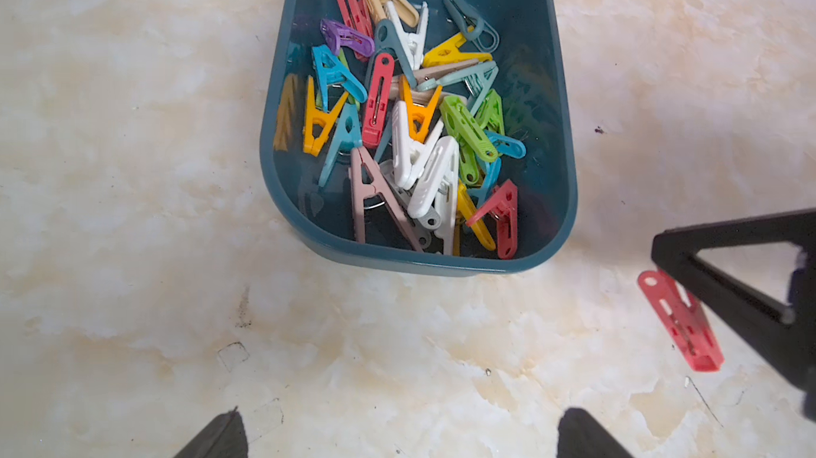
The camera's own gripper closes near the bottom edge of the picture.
Where is the blue clothespin at (334, 73) vertically relative to where my hand is pointing, in the wrist camera image? 51 mm up in the tool frame.
Left or right of the gripper: the blue clothespin at (334, 73)? My answer: left.
you're the gripper. is the white clothespin at (409, 151) less than 300 mm from your fingertips? Yes or no? Yes.
Robot self-check: advance 400 mm in gripper direction; still short of the blue clothespin at (334, 73)? Yes or no? No.
